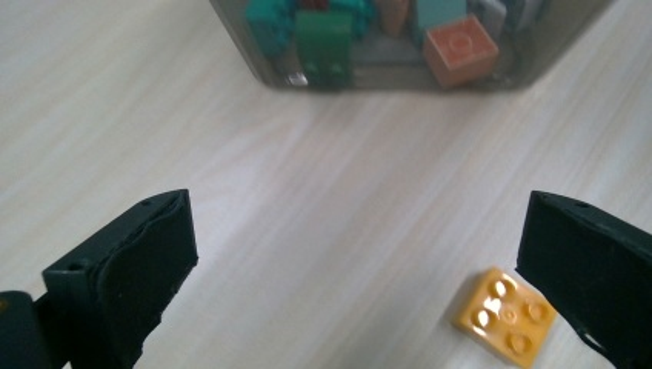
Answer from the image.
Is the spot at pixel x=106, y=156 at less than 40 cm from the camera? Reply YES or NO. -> YES
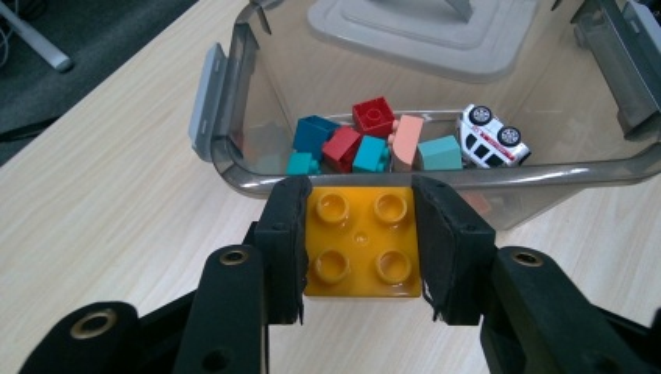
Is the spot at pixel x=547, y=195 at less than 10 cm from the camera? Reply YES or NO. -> NO
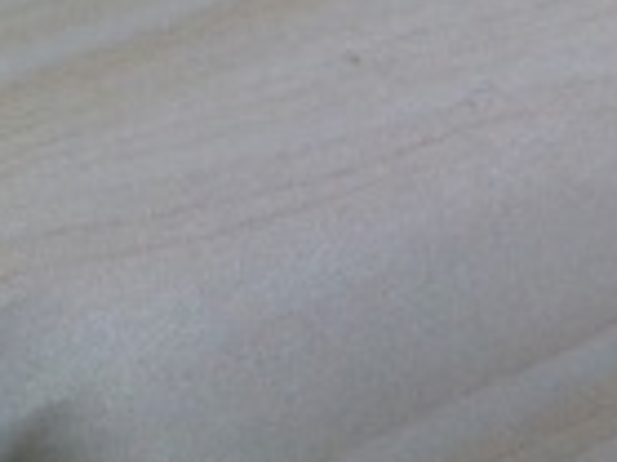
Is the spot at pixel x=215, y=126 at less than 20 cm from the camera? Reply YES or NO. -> YES
